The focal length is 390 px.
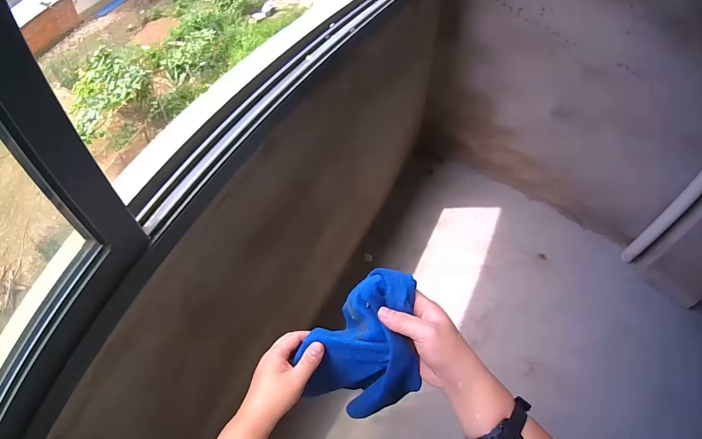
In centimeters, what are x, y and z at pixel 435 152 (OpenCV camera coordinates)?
(44.1, -35.2, 195.9)

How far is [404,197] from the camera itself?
1.852m

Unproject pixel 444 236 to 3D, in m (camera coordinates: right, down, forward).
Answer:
(0.428, 0.075, 1.725)

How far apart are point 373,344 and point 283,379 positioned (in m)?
0.111

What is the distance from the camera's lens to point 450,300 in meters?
1.541

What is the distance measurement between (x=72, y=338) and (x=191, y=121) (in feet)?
1.291

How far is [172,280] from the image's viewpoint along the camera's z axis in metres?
0.528

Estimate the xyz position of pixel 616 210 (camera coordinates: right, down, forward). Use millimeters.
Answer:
(1349, -80, 1602)

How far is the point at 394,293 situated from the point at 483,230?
1514 mm

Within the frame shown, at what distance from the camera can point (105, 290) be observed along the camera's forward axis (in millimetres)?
400

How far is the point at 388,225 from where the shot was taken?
1760 mm

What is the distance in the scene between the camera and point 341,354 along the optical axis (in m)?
0.416

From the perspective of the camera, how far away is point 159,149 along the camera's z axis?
560mm

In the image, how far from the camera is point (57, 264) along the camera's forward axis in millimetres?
476

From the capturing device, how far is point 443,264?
163.5 centimetres

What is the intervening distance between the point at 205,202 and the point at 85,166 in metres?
0.229

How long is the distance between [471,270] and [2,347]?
1669mm
